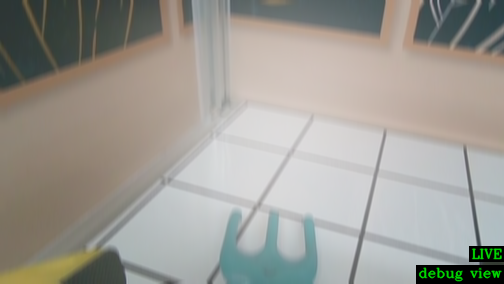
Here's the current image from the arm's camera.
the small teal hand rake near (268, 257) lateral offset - 0.022 m to the left
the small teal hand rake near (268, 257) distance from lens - 0.269 m
